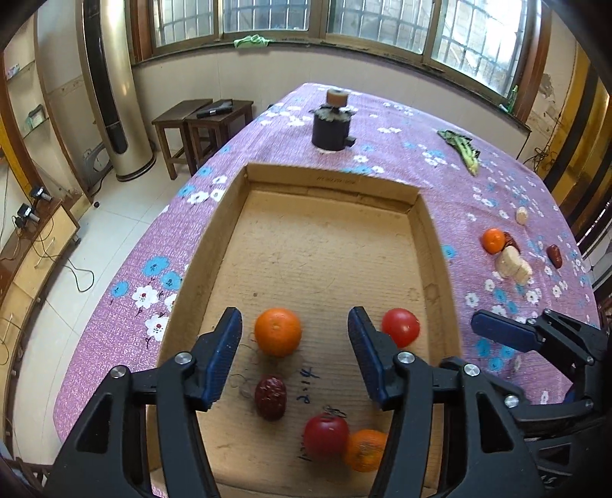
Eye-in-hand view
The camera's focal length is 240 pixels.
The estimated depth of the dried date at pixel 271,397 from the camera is 5.0 inches.
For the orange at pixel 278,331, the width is 1.3 inches.
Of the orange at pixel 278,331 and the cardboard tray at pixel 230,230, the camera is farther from the cardboard tray.
